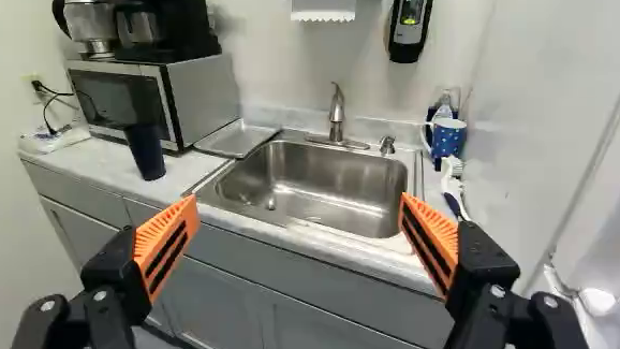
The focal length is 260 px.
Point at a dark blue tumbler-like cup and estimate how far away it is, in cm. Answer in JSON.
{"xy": [143, 150], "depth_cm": 70.9}
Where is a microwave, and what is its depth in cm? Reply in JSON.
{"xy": [159, 95], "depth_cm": 79.0}
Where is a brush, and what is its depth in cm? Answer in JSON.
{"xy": [454, 184], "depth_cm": 68.7}
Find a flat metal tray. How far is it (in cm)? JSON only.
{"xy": [236, 140], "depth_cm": 97.8}
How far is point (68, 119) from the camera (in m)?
1.034
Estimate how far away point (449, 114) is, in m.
0.782
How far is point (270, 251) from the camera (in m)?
0.594
